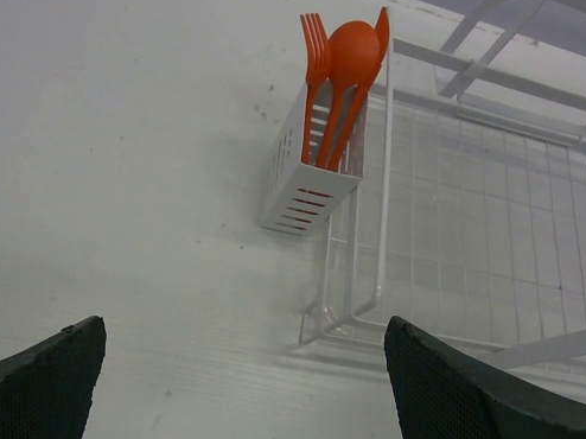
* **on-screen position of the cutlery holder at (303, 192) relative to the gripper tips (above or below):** above
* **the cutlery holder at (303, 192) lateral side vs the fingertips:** right
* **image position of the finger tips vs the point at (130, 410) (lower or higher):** higher
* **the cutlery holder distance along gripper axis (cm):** 20.0
